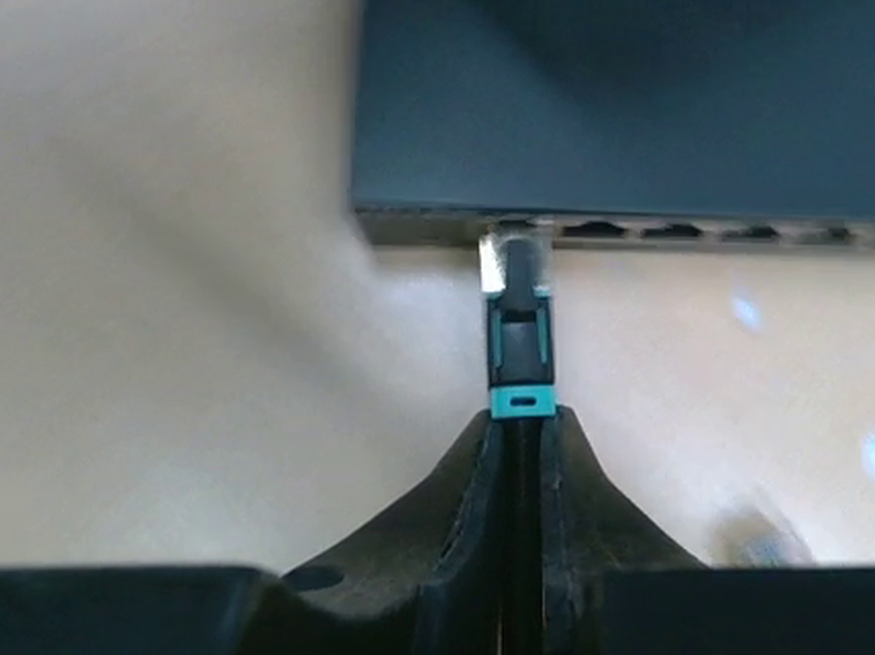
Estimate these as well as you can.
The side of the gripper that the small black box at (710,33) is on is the right.
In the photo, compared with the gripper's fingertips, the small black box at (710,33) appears higher.
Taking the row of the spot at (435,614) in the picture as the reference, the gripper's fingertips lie above it.
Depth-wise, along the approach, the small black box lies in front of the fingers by 5.0cm.
